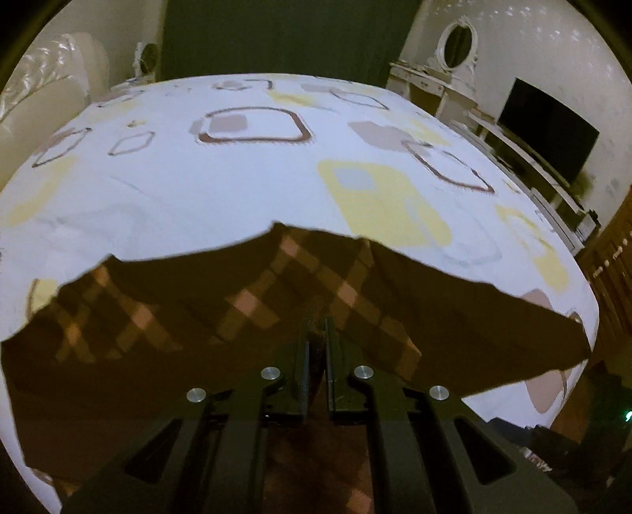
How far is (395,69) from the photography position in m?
2.054

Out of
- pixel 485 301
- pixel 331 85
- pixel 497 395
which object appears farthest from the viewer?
pixel 331 85

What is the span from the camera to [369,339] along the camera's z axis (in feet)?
0.643

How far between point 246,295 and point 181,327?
0.063m

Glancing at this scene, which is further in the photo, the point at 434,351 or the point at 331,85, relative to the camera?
the point at 331,85

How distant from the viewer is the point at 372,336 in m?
0.198

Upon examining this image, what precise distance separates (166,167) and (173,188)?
0.242 feet

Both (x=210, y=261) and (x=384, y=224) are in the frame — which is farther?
(x=384, y=224)

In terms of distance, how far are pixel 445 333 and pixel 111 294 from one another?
0.329m

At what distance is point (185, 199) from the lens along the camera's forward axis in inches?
10.67

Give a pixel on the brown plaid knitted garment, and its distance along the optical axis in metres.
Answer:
[245,305], 0.194 metres

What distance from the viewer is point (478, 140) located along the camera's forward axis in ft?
4.558

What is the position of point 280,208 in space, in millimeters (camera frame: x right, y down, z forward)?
(-46, -67, 287)

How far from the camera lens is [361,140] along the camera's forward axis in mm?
484

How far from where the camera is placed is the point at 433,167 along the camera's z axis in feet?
1.565

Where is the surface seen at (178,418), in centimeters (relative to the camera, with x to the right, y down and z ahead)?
(-3.9, 4.4, 4.9)

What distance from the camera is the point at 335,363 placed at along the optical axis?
82 millimetres

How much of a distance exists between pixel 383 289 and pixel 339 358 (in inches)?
6.13

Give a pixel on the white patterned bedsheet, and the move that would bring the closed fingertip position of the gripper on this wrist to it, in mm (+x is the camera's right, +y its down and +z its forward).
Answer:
[245,178], offset (-103, -155, 187)
